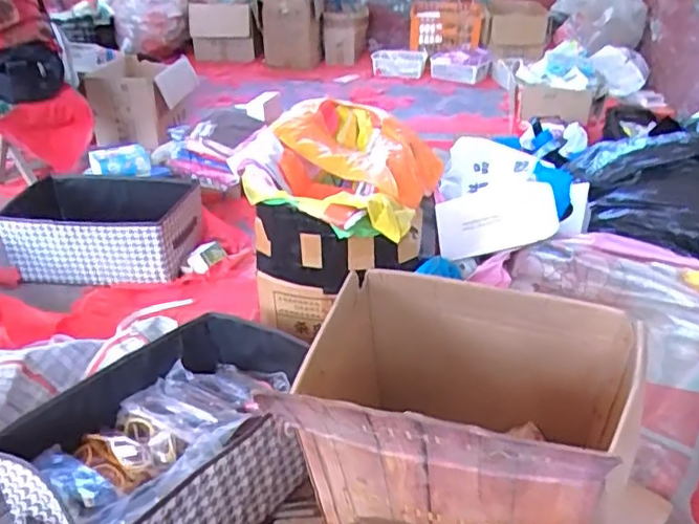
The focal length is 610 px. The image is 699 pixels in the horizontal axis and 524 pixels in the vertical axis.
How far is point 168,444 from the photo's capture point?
911 millimetres

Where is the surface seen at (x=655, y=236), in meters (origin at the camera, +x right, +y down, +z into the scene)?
(0.660, -0.055, 1.326)

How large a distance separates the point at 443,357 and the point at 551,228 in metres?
0.47

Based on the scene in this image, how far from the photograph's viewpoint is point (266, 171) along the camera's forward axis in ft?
3.58

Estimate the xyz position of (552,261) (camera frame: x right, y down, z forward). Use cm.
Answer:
(35.7, -0.1, 108.0)

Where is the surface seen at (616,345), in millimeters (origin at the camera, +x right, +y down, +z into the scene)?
(301, 94, 691)

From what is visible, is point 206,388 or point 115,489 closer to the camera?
point 115,489

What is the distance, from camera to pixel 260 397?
52.9cm

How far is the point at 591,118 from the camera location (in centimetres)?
230.2

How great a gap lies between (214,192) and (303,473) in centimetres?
123.7

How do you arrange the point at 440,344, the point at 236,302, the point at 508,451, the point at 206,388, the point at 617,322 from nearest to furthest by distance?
the point at 508,451, the point at 617,322, the point at 440,344, the point at 206,388, the point at 236,302

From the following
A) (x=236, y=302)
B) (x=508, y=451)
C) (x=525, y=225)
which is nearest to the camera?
(x=508, y=451)

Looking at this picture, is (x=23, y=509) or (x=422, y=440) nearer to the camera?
(x=422, y=440)

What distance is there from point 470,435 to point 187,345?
694 mm

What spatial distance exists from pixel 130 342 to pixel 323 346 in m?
0.55

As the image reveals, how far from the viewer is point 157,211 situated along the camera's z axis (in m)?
1.81

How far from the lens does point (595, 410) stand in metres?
0.76

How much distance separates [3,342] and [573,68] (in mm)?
1995

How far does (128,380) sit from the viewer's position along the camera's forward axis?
102.0cm

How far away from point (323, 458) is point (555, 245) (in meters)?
0.65

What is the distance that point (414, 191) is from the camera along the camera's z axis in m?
1.26

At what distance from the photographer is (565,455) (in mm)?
476
